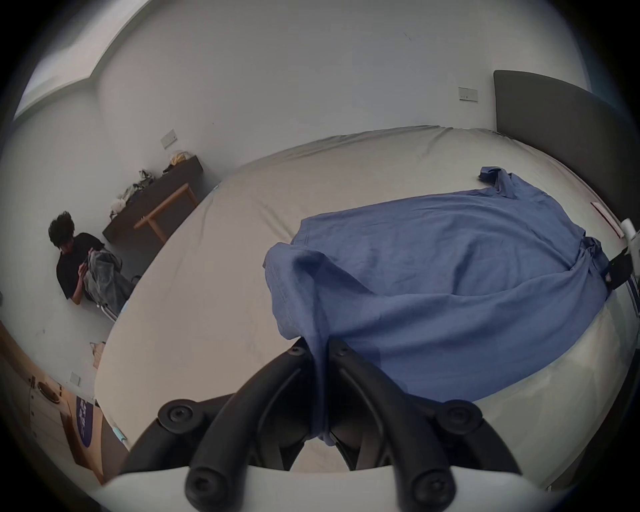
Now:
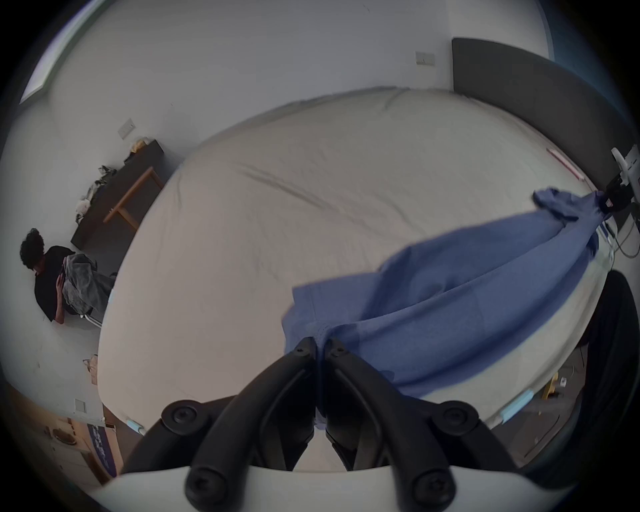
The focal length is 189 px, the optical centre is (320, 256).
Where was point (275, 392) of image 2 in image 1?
on the gripper
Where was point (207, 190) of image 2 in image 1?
[228, 228]
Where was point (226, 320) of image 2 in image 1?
[213, 388]
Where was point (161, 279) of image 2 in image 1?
[167, 315]
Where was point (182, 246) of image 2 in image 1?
[192, 289]
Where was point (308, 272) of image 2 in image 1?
hidden
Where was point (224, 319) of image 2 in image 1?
[212, 386]
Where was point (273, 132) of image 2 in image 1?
[307, 170]
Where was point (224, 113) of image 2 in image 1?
[264, 139]
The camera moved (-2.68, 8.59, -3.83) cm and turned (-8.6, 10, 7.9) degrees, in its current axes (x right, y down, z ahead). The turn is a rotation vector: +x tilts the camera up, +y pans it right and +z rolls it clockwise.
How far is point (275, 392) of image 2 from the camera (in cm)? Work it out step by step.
Match in image 1: it moves with the camera, so can't triangulate
Depth ≈ 5.9 cm
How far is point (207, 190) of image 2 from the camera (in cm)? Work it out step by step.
Match in image 1: (228, 228)
Lens distortion: too large to triangulate
Depth ≈ 46.6 cm
